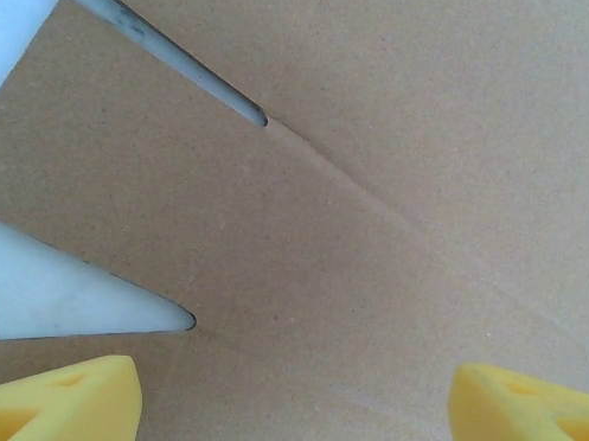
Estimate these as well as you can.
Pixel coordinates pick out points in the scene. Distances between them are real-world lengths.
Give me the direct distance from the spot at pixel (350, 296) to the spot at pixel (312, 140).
They're about 41mm apart.
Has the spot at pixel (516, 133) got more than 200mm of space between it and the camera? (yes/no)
No.
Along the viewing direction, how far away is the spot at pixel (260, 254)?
Looks like 108mm.
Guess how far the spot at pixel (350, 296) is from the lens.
Approximately 120mm.
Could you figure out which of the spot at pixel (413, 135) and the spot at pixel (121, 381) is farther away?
The farther one is the spot at pixel (413, 135).
